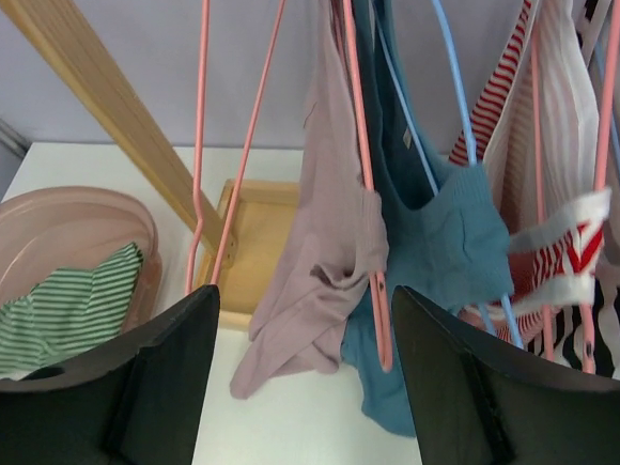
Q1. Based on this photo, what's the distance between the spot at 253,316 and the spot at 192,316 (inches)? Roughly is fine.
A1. 19

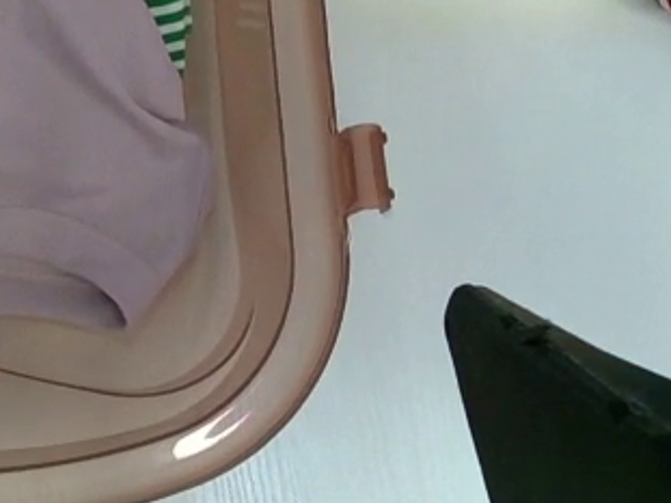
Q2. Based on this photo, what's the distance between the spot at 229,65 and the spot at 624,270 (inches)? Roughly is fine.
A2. 10

